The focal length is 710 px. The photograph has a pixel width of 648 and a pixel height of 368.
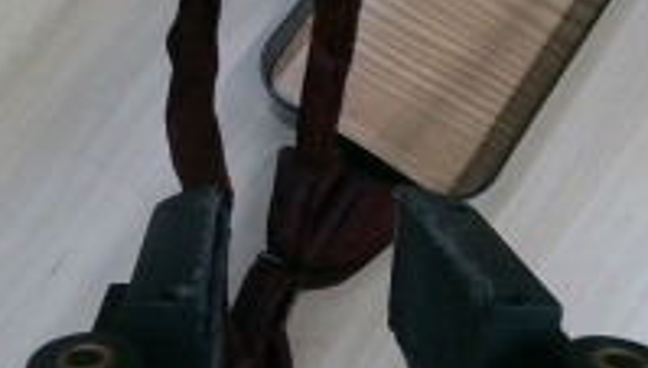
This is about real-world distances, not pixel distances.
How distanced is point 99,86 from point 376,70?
118mm

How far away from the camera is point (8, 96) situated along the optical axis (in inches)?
11.70

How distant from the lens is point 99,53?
302mm

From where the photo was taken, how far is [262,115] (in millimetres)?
297

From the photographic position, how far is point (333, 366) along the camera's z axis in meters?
0.274

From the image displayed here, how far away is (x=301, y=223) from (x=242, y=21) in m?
0.095

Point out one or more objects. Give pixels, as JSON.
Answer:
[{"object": "dark red bow tie", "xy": [284, 284]}]

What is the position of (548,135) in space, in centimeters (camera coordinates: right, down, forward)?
(8.9, -1.9, 29.7)

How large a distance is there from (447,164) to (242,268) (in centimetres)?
9.1

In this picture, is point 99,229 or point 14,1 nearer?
point 99,229

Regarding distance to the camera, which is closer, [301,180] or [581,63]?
[301,180]

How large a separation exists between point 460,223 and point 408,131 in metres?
0.193

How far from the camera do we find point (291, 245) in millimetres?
274

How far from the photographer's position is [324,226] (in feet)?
0.900

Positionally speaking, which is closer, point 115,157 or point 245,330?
point 245,330

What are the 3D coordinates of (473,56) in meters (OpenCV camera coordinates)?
(0.059, -0.051, 0.294)

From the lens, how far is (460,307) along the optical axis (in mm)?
82

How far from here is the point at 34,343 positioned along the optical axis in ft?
0.900
